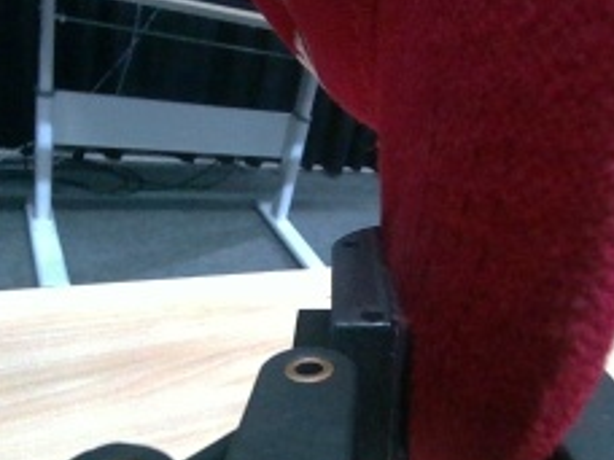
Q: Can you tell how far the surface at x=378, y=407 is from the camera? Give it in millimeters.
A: 82mm
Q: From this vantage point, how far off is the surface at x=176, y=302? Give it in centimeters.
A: 49.8cm
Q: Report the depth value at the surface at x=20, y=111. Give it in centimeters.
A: 185.4cm
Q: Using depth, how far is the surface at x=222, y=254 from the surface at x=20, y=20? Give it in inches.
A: 34.0in
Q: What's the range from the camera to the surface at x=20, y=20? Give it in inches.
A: 67.6in
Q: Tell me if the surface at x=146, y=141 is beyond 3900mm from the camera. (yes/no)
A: no
